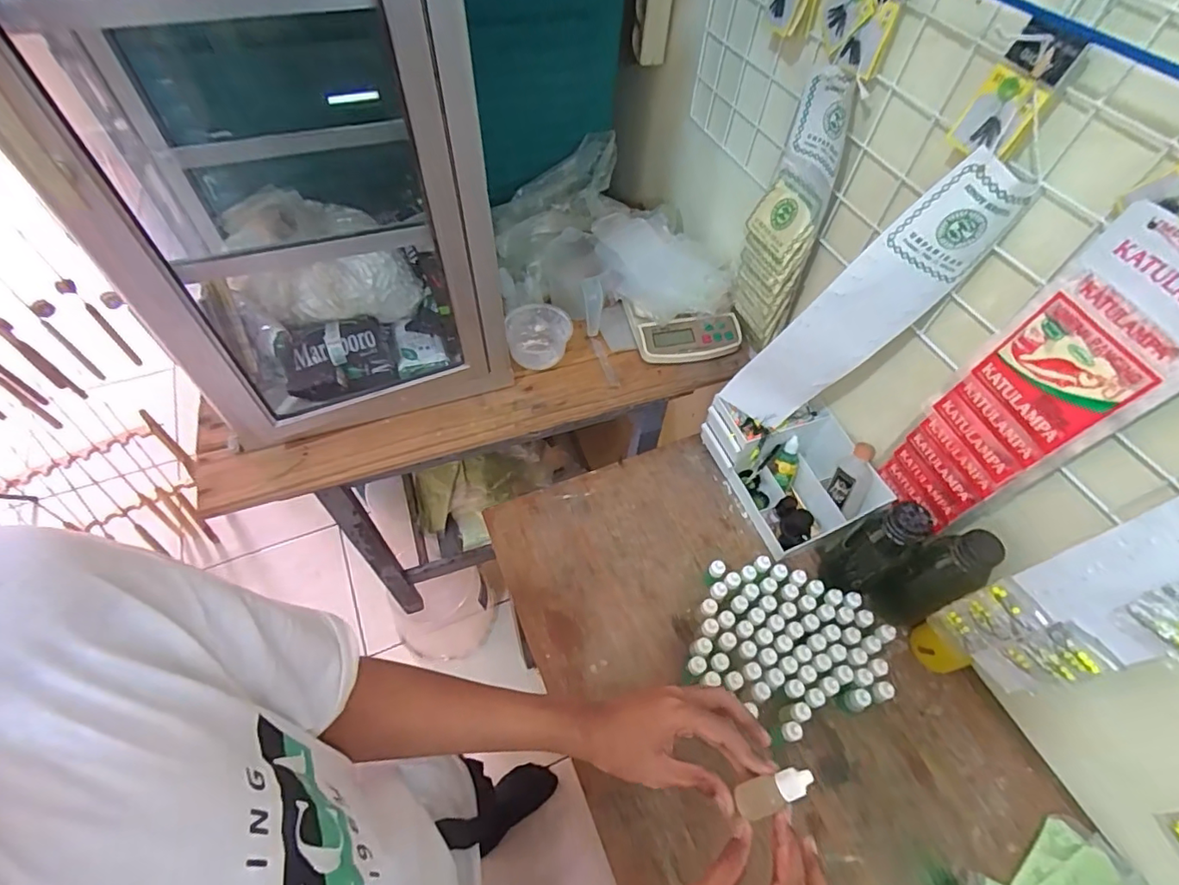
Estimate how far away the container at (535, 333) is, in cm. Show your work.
Endpoints: (505, 332), (573, 332)
Physical size ≈ 10.1 cm
Size in the image = 573 - 505 = 68 px
Focal length ≈ 540 px
Depth = focal length · physical size / size in the image = 540 · 10.1 / 68 = 80.2 cm
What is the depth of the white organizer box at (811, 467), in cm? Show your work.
Endpoints: (708, 409), (894, 499)
Physical size ≈ 29.1 cm
Size in the image = √((894 - 708)² + (499 - 409)²) = 207 px
Depth = focal length · physical size / size in the image = 540 · 29.1 / 207 = 75.9 cm
